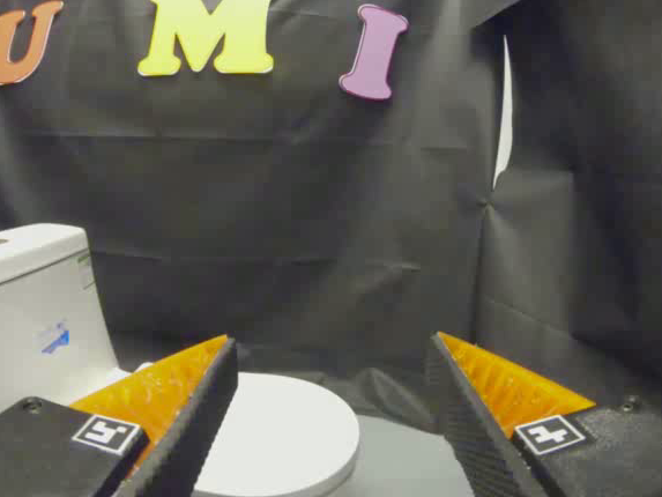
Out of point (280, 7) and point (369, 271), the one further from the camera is point (369, 271).
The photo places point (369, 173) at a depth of 1081 mm.
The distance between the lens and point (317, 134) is 1021 mm.
